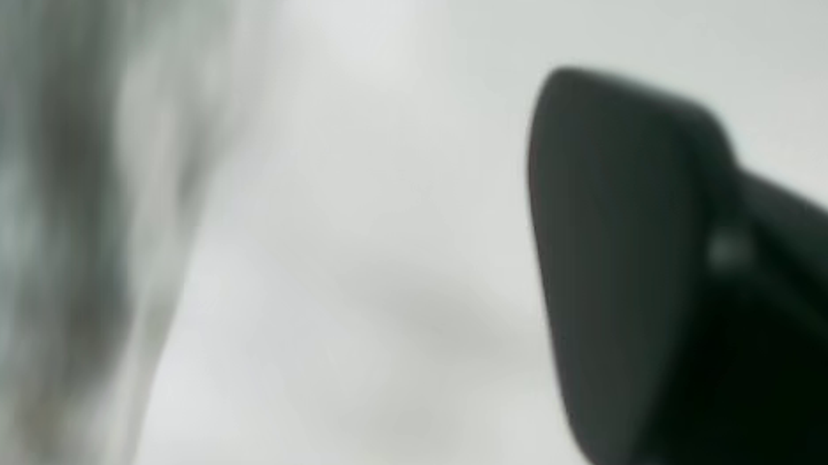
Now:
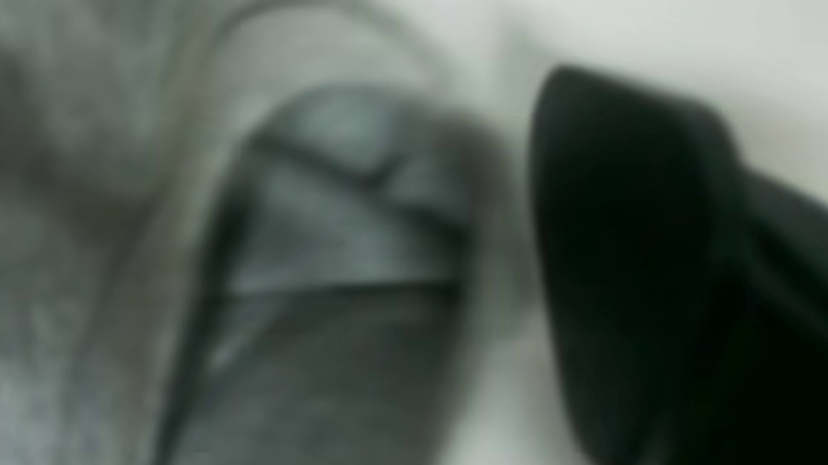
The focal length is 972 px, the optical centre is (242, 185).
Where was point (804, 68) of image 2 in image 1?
out of view
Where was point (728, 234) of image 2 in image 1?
on the gripper
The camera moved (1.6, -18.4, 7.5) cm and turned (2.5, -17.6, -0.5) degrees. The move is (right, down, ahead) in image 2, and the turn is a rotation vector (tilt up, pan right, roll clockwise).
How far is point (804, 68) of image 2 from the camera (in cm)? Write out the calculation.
Same point in image 1: out of view, so can't triangulate
Depth: about 13.8 cm
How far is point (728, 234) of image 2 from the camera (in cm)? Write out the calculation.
Same point in image 1: it moves with the camera, so can't triangulate
Depth: about 7.4 cm
